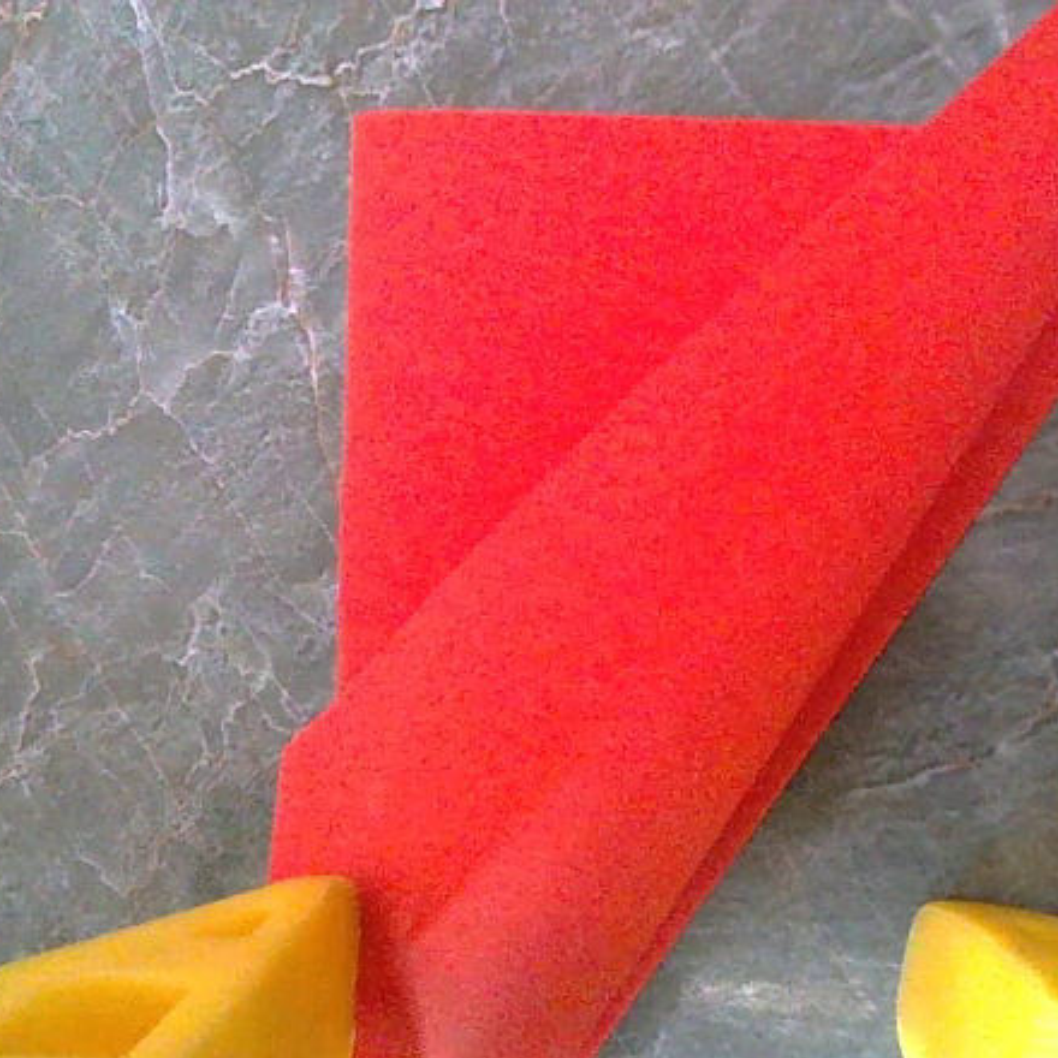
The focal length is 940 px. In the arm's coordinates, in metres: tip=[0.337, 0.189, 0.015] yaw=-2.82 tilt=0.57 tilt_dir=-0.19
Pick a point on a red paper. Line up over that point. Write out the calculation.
Red paper: at (698, 383)
Where the gripper would land: (650, 922)
Gap right in the picture ~ 0.005 m
Gap up in the picture ~ 0.052 m
Picture right, in the arm's axes = (cos(yaw), sin(yaw)) = (cos(-2.82), sin(-2.82)) = (-0.949, -0.316)
Picture up, in the arm's axes = (-sin(yaw), cos(yaw)) = (0.316, -0.949)
Move = gap right * picture right + gap up * picture up = 0.005 * (-0.949, -0.316) + 0.052 * (0.316, -0.949) = (0.012, -0.051) m
New position = tip + move = (0.337, 0.189) + (0.012, -0.051) = (0.349, 0.138) m
Distance to move = sqrt(0.012**2 + (-0.051)**2) = 0.052 m
Lined up already (within 0.02 m)? 0.052 >= 0.02, so no
